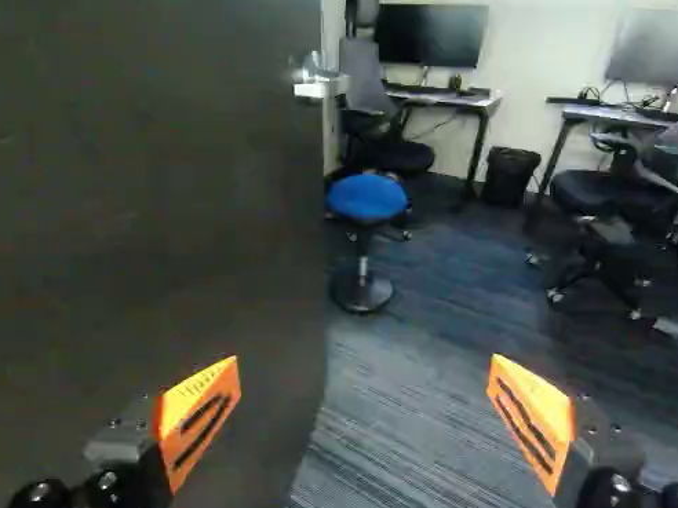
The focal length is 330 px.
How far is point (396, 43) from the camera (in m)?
2.436
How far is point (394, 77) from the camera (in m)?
2.741
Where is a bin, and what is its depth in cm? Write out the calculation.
Location: (507, 175)
Edges: (486, 173), (528, 182)
Span in the image = √((528 - 486)² + (182 - 173)²) = 43 px
Real span ≈ 31.7 cm
Depth = focal length × real span / span in the image = 330 × 31.7 / 43 = 243.3 cm
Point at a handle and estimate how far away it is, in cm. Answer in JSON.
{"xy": [320, 80], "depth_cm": 53.4}
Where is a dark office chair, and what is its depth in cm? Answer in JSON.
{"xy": [390, 150], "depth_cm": 199.0}
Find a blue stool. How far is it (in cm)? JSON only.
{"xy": [367, 198], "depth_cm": 129.4}
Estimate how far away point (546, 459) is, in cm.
12.7
